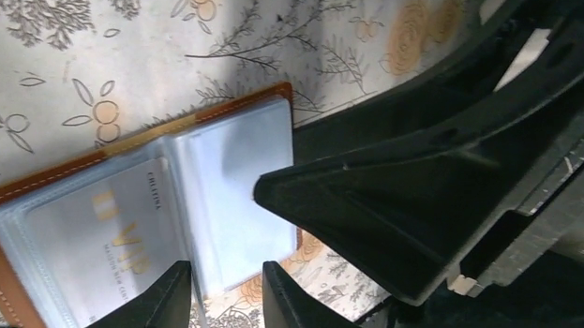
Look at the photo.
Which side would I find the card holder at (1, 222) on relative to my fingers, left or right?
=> My answer: left.
